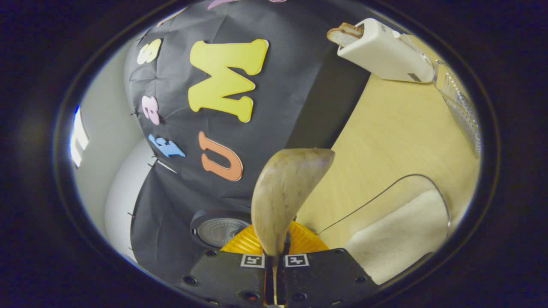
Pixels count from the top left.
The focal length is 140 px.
how far the spoon at pixel <284, 196> from pixel <194, 156>
A) 71.0 inches
B) 33.1 inches
C) 152.3 inches
D) 327.0 inches
Answer: B
Could you estimate how far the spoon at pixel <284, 196> is from the camera?
A) 5.2 inches
B) 2.6 inches
Answer: B
How much farther into the scene does pixel <194, 156> lie than pixel <335, 83>?
A) 43.2 inches
B) 15.9 inches
C) 26.2 inches
D) 9.6 inches
Answer: B
Pixel <242, 114> vs pixel <318, 169>: how much deeper into the scene is the first?
A) 26.7 inches
B) 42.5 inches
C) 16.7 inches
D) 10.5 inches
Answer: C
How far is pixel <318, 169> from pixel <189, 111>?
A) 56.6 inches
B) 27.2 inches
Answer: B
Camera-to-pixel <349, 165> range?
A) 8.4 inches
B) 15.5 inches
Answer: B
Is pixel <189, 111> or pixel <187, 80> the nearer one?
A) pixel <187, 80>
B) pixel <189, 111>
Answer: A
Work out how far pixel <242, 114> is from pixel <335, 83>.
A) 22.7 inches
B) 13.9 inches
Answer: B
